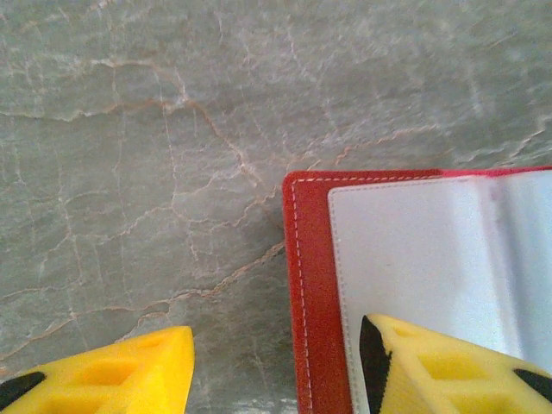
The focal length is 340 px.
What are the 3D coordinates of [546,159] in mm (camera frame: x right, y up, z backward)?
(106, 18, -129)

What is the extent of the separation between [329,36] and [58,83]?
11.1 centimetres

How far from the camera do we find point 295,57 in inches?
5.31

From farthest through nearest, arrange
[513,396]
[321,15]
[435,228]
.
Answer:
[321,15] → [435,228] → [513,396]

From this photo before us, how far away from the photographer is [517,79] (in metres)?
0.132

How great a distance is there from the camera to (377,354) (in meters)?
0.078

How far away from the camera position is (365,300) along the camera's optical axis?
0.358 ft

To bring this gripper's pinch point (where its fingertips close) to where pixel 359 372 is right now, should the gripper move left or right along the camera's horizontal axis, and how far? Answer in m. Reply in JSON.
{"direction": "right", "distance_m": 0.026}

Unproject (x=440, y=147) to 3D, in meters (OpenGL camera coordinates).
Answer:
(0.065, 0.024, -0.131)

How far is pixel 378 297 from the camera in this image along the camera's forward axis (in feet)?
0.358

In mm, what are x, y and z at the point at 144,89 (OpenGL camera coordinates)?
(-51, 47, -135)

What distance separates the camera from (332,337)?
108mm

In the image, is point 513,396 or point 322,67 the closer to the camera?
point 513,396

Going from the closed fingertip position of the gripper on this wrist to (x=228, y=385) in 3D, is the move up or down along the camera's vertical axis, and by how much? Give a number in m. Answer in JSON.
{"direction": "down", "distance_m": 0.031}

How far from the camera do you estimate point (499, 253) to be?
11.6 centimetres

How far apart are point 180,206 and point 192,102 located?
42 millimetres

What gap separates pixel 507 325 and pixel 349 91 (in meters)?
0.100

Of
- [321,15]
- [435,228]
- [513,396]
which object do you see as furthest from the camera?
[321,15]

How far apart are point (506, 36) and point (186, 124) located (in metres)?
0.132

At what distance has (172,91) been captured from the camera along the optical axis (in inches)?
5.31

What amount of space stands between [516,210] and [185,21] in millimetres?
145

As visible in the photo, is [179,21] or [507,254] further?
[179,21]

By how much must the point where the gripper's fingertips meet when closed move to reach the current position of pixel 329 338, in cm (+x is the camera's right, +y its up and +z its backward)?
(1.7, -0.7, -1.4)

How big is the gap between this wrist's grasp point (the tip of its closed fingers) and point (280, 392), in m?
0.046

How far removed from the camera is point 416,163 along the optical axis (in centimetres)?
13.0

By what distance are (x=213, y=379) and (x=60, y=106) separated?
12.3cm

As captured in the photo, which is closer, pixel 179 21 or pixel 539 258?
pixel 539 258
